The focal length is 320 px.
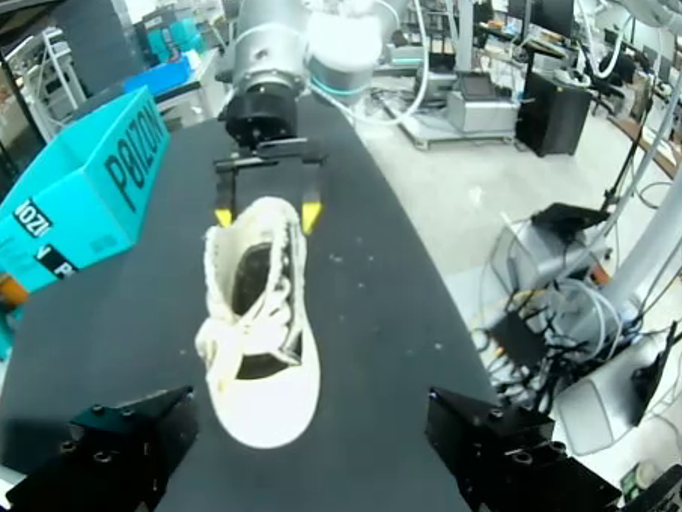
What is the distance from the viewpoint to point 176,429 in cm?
7.9

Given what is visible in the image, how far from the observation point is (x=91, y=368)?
28.4cm

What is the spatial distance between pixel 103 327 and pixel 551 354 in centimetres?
116.7

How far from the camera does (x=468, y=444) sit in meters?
0.069

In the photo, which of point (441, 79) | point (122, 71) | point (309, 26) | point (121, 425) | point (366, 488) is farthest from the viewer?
point (441, 79)

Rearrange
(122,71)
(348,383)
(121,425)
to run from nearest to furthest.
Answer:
(121,425) → (348,383) → (122,71)

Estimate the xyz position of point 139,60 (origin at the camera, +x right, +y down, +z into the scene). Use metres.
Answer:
(-1.096, -1.153, 1.288)

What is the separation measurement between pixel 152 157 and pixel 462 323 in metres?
0.614

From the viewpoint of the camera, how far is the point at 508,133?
1.872 m

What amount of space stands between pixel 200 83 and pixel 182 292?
4.032 feet

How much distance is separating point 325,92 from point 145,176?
35.2cm

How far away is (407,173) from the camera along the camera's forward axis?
67.04 inches

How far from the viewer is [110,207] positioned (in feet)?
1.179

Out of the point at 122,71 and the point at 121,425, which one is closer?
the point at 121,425

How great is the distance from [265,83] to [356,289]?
0.881 ft

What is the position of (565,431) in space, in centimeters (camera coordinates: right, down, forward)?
(71.5, 51.1, 68.9)

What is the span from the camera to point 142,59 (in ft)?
4.358

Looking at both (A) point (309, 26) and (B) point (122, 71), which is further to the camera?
(B) point (122, 71)

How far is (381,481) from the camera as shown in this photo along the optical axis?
208 millimetres

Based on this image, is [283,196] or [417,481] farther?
[283,196]

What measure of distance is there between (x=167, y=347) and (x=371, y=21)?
1.659ft

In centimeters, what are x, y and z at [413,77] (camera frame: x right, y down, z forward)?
(77.8, -184.9, 287.3)

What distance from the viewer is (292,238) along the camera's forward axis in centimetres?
27.7
